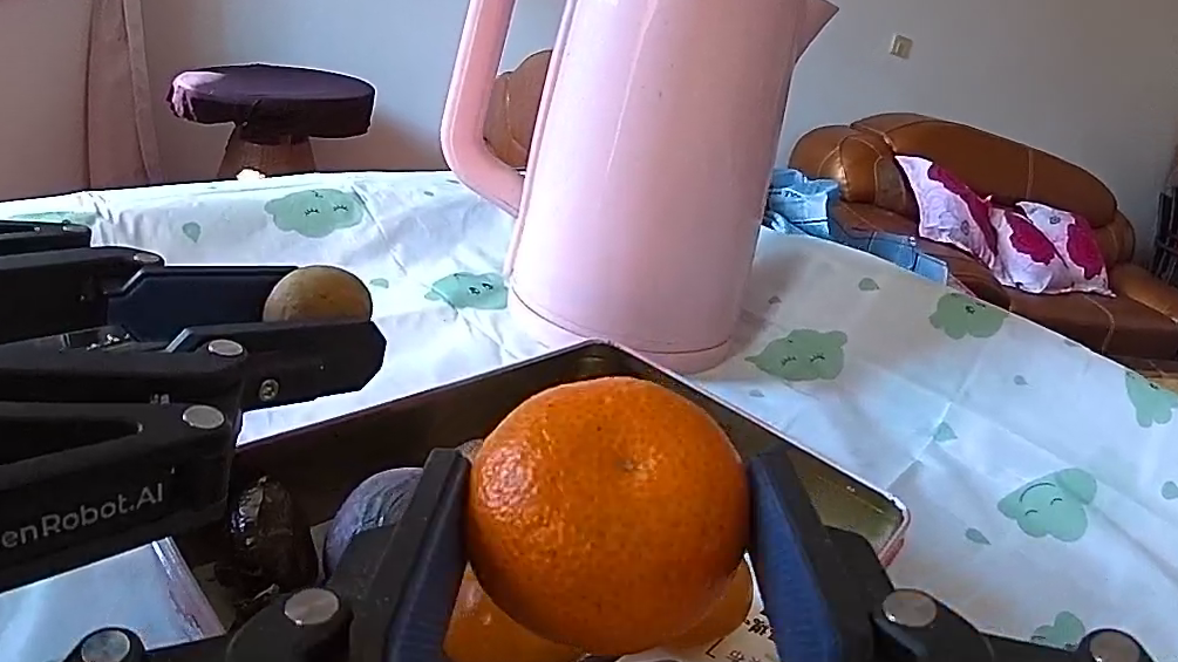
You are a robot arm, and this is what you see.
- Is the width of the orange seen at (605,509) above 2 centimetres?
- Yep
